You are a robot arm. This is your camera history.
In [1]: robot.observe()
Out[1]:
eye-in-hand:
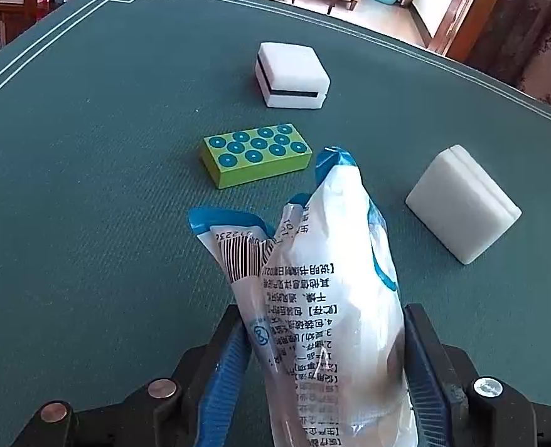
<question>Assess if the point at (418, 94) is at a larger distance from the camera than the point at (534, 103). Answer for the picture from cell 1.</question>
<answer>No.</answer>
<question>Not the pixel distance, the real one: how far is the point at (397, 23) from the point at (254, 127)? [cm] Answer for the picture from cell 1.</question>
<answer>356.9 cm.</answer>
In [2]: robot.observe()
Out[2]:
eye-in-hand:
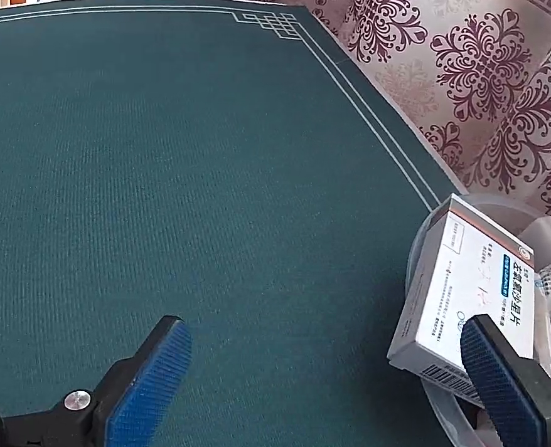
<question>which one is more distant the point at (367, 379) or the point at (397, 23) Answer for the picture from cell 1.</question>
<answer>The point at (397, 23).</answer>
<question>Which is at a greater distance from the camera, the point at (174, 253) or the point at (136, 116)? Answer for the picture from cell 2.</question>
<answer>The point at (136, 116).</answer>
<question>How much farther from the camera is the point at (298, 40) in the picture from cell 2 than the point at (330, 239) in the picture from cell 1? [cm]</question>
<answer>29.9 cm.</answer>
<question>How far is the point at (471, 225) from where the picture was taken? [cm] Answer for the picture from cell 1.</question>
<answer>20.4 cm.</answer>
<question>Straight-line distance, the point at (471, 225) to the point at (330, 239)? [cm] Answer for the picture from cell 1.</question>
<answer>14.5 cm.</answer>
